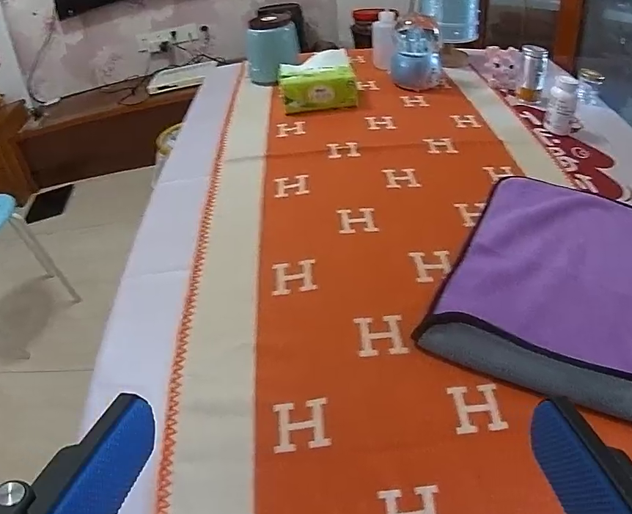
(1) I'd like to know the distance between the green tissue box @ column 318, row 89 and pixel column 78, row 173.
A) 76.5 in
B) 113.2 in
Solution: A
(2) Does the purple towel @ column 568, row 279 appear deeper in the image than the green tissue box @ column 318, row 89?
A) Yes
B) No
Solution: B
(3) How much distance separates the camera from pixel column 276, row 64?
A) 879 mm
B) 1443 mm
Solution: A
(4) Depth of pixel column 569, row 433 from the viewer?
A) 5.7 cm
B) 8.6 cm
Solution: B
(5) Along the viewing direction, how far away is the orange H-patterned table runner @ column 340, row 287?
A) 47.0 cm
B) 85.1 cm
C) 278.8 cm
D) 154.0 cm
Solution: A
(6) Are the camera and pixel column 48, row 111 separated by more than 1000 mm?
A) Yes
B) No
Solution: A
